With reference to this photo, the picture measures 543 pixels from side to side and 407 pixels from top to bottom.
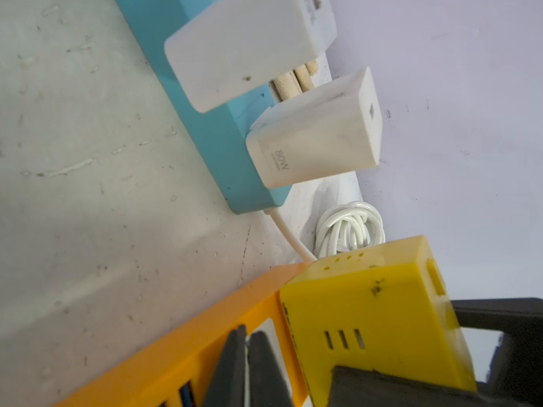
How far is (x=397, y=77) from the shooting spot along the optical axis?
43.4cm

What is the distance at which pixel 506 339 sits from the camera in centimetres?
13.6

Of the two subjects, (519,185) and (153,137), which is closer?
(153,137)

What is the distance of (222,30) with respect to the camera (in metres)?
0.08

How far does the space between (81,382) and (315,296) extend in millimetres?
91

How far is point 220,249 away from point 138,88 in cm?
8.9

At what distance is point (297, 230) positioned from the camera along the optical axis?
243 millimetres

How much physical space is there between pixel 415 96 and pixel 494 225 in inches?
9.38

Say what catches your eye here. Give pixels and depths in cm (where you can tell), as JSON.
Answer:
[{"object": "blue strip", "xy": [212, 135], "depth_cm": 13.7}, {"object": "orange strip", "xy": [138, 375]}]

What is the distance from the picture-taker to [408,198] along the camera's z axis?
0.50 m

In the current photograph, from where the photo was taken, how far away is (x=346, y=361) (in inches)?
4.41

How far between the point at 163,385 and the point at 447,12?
0.51 metres

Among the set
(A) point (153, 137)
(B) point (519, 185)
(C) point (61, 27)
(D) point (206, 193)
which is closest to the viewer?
(C) point (61, 27)

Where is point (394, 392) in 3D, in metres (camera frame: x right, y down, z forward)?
(0.041, 0.060, 0.095)

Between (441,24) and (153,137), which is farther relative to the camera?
(441,24)

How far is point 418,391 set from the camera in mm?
94

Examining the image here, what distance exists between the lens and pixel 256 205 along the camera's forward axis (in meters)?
0.16

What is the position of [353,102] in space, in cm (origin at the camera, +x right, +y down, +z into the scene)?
(3.2, -3.7, 10.6)
